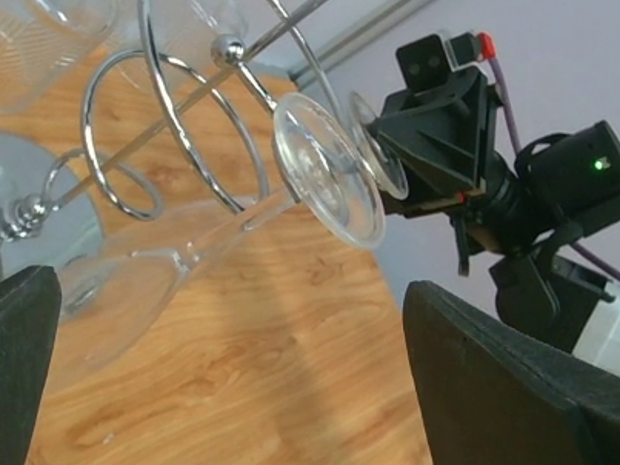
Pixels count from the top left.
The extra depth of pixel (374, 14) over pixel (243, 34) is 0.516 m.
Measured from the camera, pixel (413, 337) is 0.144 m away.
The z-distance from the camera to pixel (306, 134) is 0.260 m.
